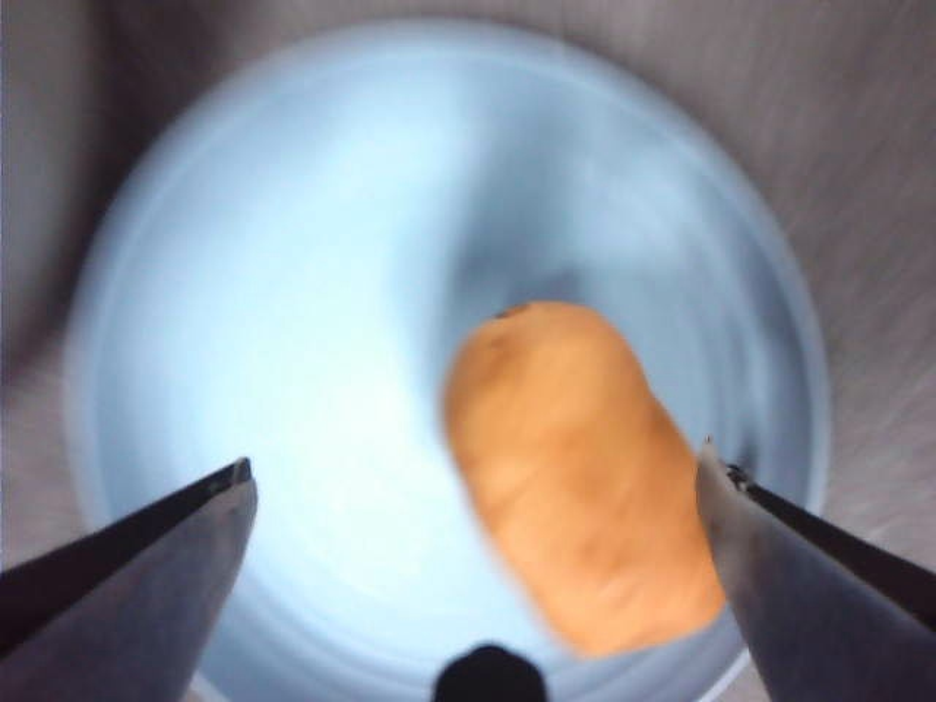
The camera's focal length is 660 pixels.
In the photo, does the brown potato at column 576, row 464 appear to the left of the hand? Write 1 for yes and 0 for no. 0
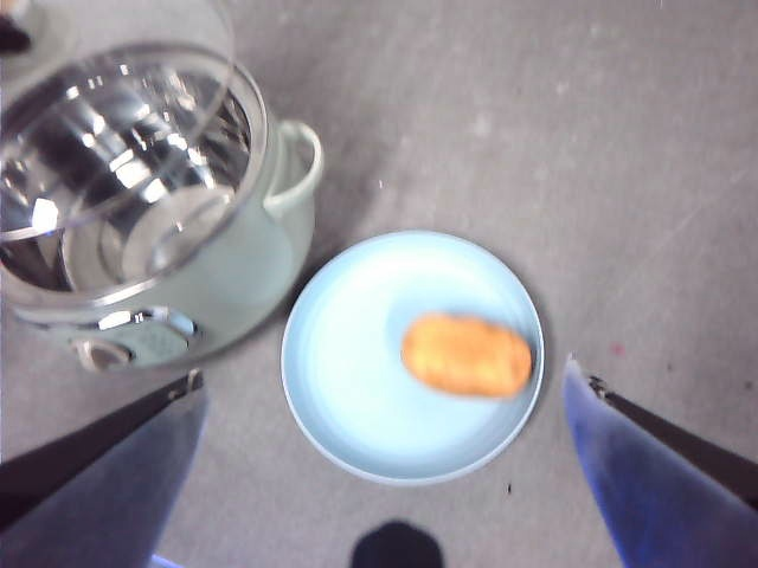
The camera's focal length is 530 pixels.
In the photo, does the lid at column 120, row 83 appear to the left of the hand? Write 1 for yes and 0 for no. 1
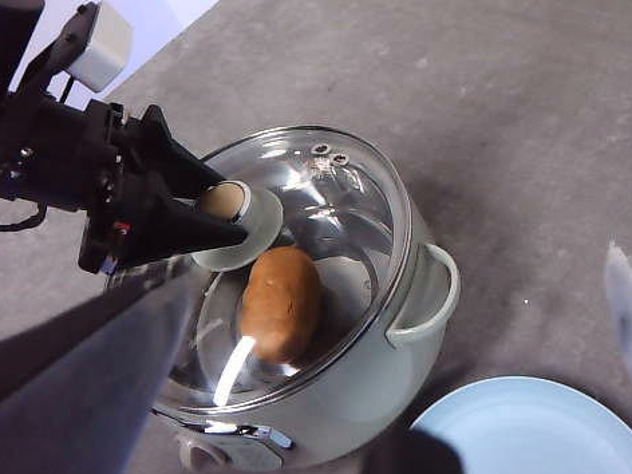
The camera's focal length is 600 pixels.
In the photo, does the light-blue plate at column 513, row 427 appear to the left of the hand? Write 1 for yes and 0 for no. 0
